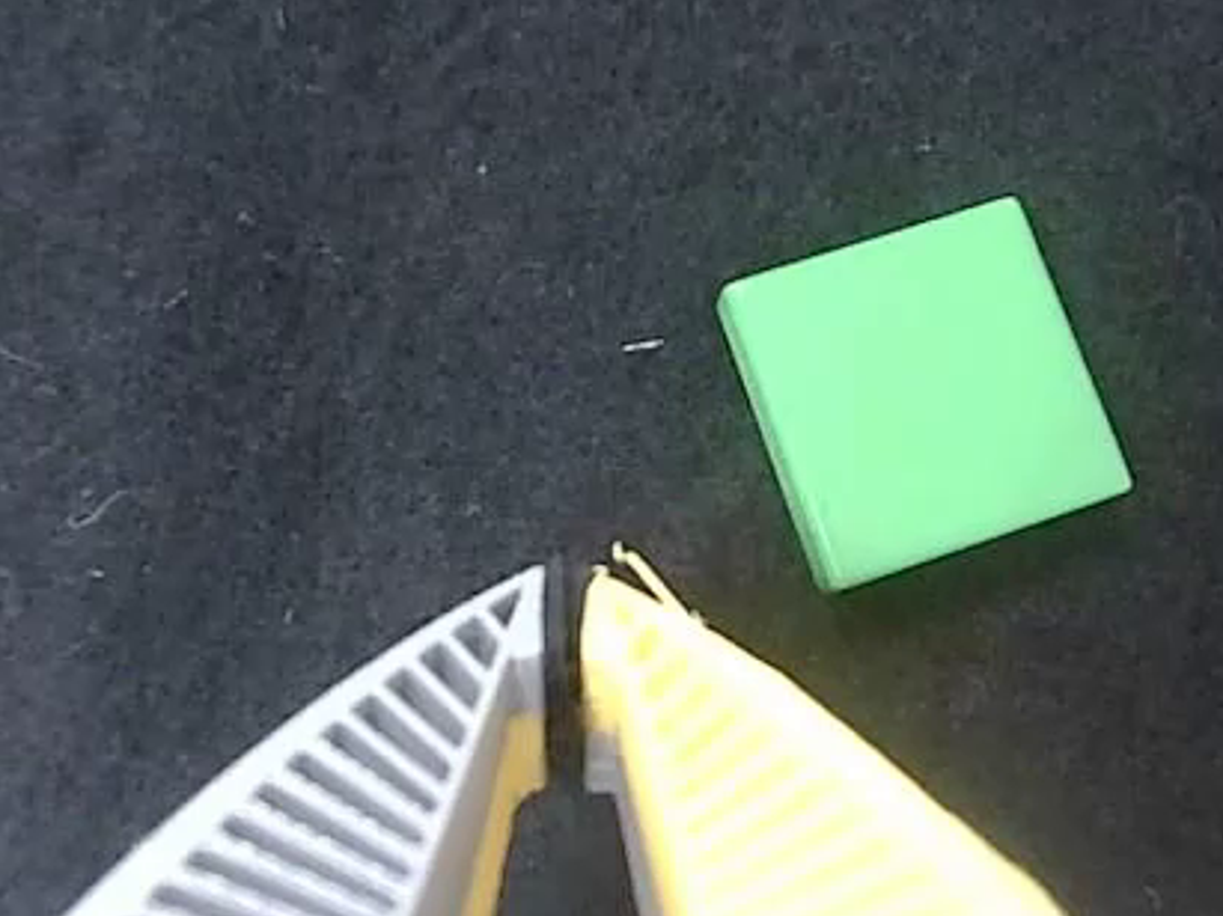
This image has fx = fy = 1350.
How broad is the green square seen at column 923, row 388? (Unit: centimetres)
About 3.5 cm across.
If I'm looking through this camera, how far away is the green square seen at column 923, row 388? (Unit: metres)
Roughly 0.145 m.
